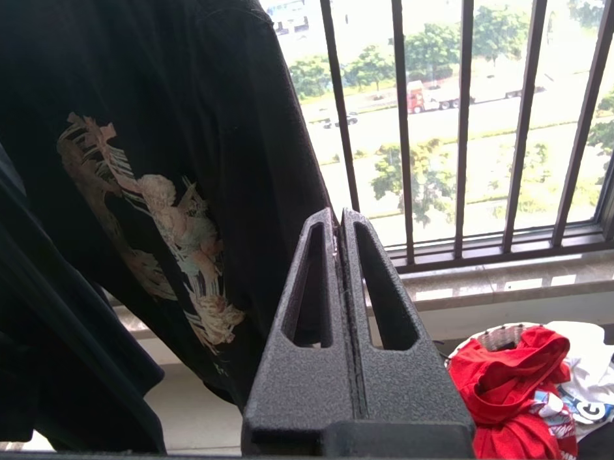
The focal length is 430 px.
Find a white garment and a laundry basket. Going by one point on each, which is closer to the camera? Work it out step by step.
White garment: pixel (592, 393), depth ≈ 81.9 cm
Laundry basket: pixel (498, 336), depth ≈ 96.4 cm
Compare the depths: 81.9 < 96.4
Closer: white garment
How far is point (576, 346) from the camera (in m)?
0.872
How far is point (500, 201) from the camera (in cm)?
108.2
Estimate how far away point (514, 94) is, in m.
0.886
